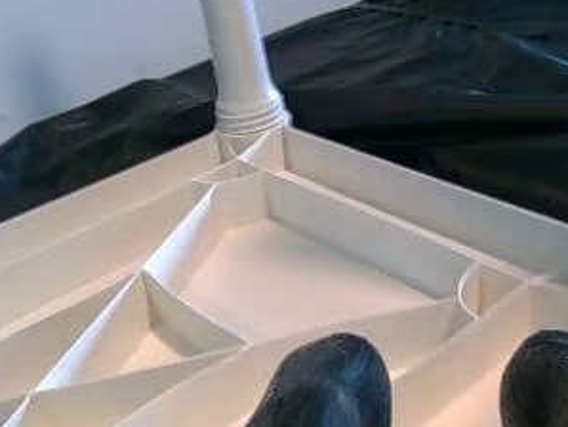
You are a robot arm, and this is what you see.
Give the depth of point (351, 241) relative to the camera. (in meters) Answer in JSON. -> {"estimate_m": 0.412}
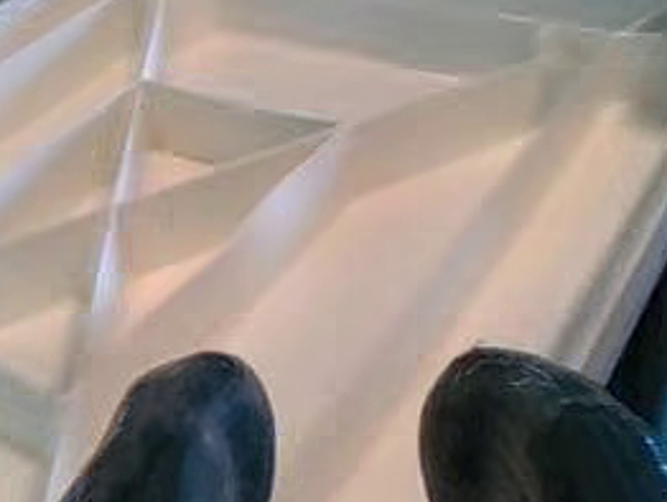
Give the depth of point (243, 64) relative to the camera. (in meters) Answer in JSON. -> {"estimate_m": 0.408}
